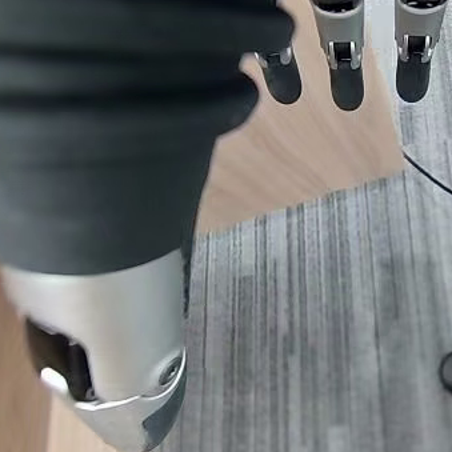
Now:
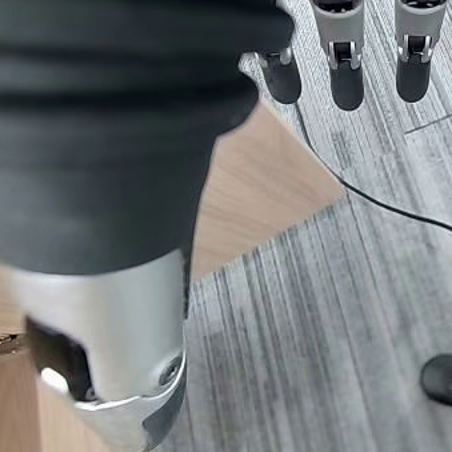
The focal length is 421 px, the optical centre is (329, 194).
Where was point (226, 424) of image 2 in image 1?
[237, 366]
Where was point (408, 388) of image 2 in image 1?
[426, 374]
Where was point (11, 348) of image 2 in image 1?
hidden
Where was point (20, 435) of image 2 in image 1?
hidden
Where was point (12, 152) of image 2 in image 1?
on the gripper
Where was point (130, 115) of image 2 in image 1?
on the gripper
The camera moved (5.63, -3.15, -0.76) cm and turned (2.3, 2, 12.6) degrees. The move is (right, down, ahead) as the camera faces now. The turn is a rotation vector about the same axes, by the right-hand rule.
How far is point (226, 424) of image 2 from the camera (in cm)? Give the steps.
In image 1: (237, 366)
Lens distortion: small
Corrected for the turn = (237, 366) rotated by (-2.3, -2, -12.6) degrees = (263, 405)
Disparity in x = 263 − 226 = 37 px
Pixels from centre = 263 − 329 = -66 px
Depth = (focal length × move right − pixels from centre × move ahead) ÷ disparity = (421 × 5.63 − (-66) × (-0.76)) ÷ 37 = (2370.23 − 50.16) ÷ 37 = 2320.07 ÷ 37 = 62.7 cm
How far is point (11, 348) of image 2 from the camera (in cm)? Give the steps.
In image 1: hidden, so can't triangulate
Depth ≈ 55.4 cm
